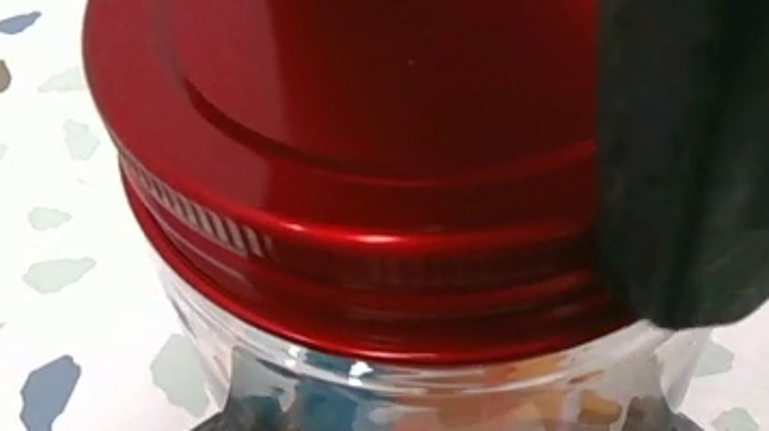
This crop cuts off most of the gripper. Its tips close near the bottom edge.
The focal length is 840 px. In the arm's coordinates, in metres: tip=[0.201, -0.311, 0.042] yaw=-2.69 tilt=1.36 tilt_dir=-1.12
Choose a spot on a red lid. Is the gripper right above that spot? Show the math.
Red lid: pixel (339, 39)
Spot straight below the gripper: (456, 421)
Gap right in the picture ≈ -0.008 m
Gap up in the picture ≈ -0.003 m
Picture right, in the arm's axes = (cos(yaw), sin(yaw)) = (cos(-2.69), sin(-2.69)) = (-0.900, -0.436)
Picture up, in the arm's axes = (-sin(yaw), cos(yaw)) = (0.436, -0.900)
Move = gap right × picture right + gap up × picture up = -0.008 × (-0.900, -0.436) + (-0.003) × (0.436, -0.900) = (0.006, 0.006) m
Target = tip + move = (0.201, -0.311) + (0.006, 0.006) = (0.207, -0.305) m
Length of the move = √(0.006² + 0.006²) = 0.008 m
Lined up (within 0.02 m)? 0.008 < 0.02, so yes
